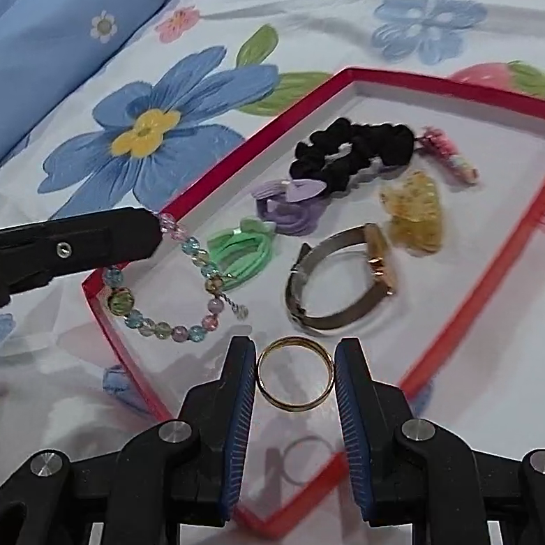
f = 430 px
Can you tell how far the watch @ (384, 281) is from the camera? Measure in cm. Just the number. 20.5
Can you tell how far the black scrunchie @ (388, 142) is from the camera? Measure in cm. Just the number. 27.2
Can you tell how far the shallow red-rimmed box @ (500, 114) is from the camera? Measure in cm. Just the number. 26.8
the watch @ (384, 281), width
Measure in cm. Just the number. 6.0
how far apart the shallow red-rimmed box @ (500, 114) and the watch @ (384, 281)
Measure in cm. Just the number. 16.2
